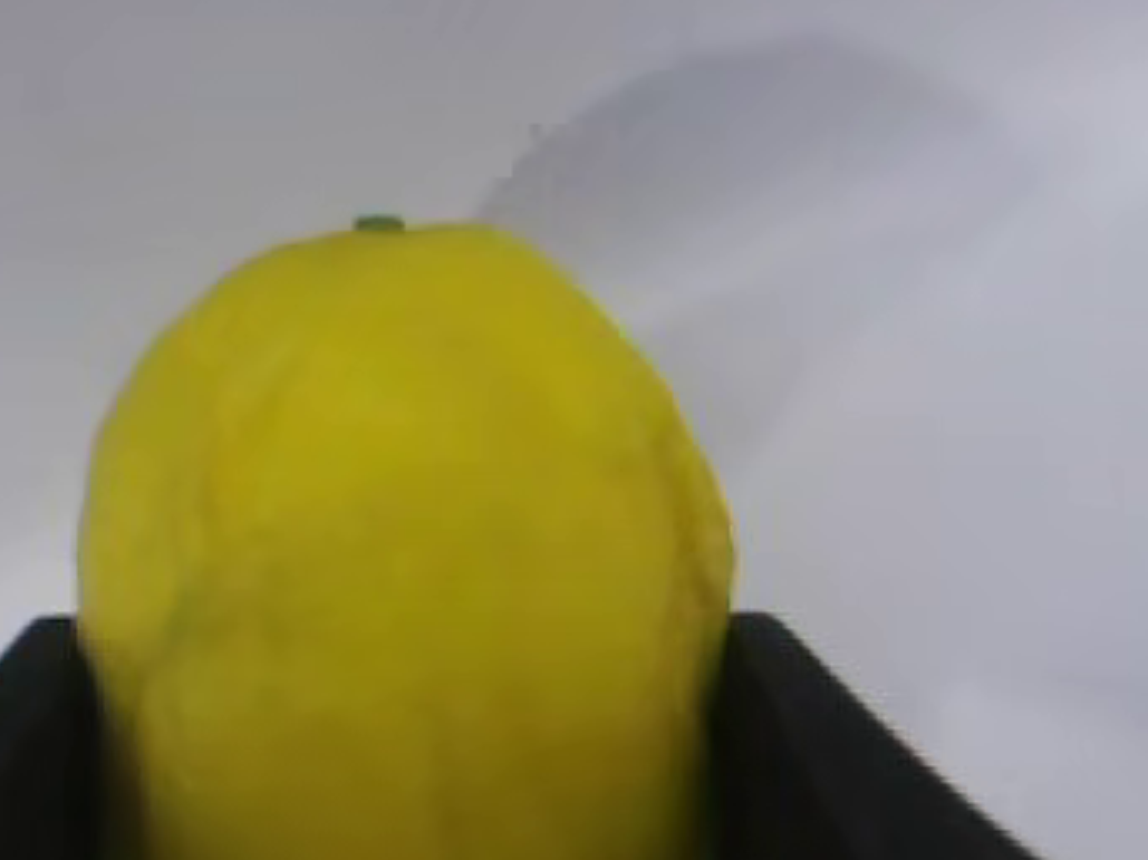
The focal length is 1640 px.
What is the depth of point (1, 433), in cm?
15.4
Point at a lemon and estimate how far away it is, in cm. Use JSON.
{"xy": [406, 684], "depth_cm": 9.8}
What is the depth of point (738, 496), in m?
0.156
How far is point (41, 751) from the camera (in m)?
0.097
